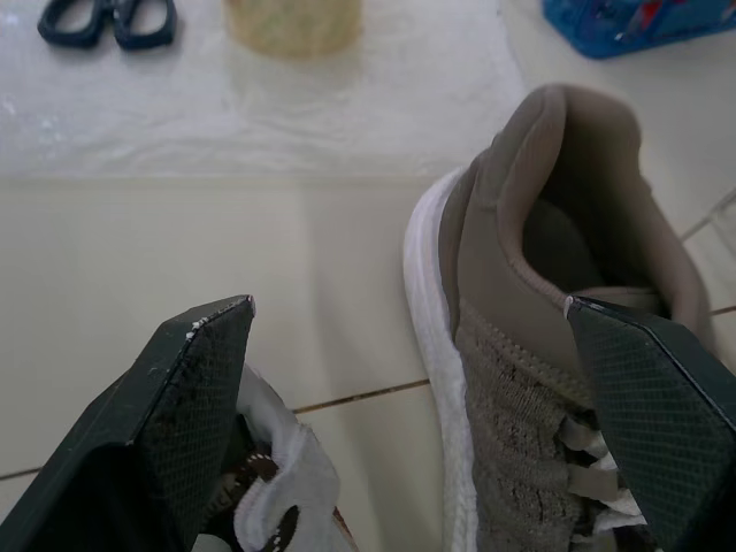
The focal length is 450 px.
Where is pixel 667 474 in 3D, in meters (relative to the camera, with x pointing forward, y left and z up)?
(0.068, -0.045, -0.030)

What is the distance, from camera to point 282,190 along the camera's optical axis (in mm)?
239

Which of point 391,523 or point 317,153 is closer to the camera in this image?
point 391,523

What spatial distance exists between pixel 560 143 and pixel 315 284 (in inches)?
4.83

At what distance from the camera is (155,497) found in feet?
0.20

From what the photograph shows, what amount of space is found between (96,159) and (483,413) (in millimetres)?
227

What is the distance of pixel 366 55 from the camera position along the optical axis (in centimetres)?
29.8

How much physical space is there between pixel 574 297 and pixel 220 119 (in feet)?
0.74

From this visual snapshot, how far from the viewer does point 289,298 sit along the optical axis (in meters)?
0.21

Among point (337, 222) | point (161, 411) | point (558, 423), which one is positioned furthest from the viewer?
point (337, 222)

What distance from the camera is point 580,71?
0.33 m

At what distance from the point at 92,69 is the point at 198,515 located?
0.29m

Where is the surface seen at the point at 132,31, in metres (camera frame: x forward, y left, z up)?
(0.291, 0.154, 0.158)

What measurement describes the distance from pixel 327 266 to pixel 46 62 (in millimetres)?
217

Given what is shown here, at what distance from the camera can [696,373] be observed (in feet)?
0.21

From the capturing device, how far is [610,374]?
0.09 m

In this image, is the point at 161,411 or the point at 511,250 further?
the point at 511,250

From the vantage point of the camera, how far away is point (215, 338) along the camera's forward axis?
79mm

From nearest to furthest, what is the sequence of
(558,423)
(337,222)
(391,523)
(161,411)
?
(161,411), (558,423), (391,523), (337,222)

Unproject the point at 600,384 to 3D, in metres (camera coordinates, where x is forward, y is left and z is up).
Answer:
(0.089, -0.045, -0.022)

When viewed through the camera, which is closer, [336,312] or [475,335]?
[475,335]

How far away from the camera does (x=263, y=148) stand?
0.25 m

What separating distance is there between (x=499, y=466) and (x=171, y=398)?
0.363 ft
